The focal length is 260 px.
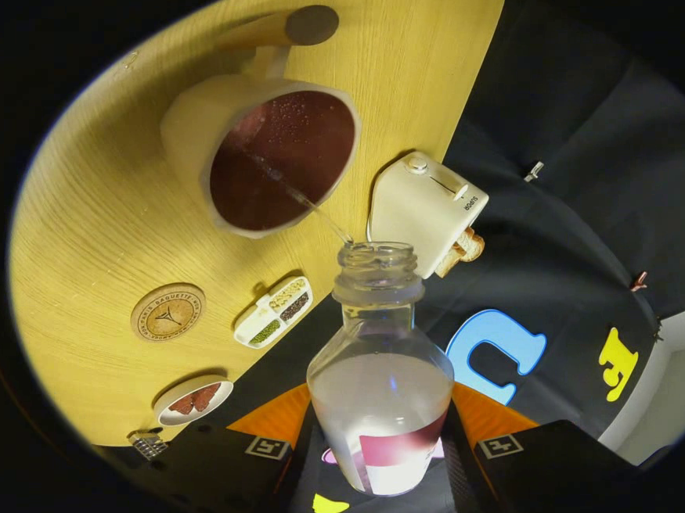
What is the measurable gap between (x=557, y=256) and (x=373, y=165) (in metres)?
0.804

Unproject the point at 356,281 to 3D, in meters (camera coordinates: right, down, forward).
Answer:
(0.005, 0.010, 0.092)

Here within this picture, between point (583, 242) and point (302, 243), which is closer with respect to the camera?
point (302, 243)

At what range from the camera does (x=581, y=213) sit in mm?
652

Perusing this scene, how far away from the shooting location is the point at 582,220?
0.658 metres

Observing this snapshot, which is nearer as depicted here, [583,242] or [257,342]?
[257,342]

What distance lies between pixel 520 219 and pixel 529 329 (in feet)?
1.500

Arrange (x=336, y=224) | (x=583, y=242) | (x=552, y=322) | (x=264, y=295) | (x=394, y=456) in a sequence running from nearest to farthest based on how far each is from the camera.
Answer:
(x=394, y=456), (x=264, y=295), (x=336, y=224), (x=552, y=322), (x=583, y=242)

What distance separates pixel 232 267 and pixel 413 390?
9.66 inches

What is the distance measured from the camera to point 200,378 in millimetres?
302

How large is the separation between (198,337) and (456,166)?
0.957 metres

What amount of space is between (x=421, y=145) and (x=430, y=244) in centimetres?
21.5

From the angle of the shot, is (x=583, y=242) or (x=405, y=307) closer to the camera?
(x=405, y=307)

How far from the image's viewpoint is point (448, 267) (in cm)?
43.8

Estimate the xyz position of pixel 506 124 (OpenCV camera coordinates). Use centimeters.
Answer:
(53.4, -54.7, 63.8)

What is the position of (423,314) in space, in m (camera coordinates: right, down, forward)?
(0.210, 0.176, 0.635)

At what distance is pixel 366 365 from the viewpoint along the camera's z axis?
0.276 feet

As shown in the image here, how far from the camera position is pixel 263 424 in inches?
3.16

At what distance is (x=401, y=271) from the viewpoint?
88 mm

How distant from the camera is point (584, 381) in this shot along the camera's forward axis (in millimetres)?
459

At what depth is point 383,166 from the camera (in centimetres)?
37.4

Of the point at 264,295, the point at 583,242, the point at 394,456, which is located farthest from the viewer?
the point at 583,242

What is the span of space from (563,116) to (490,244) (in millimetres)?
591
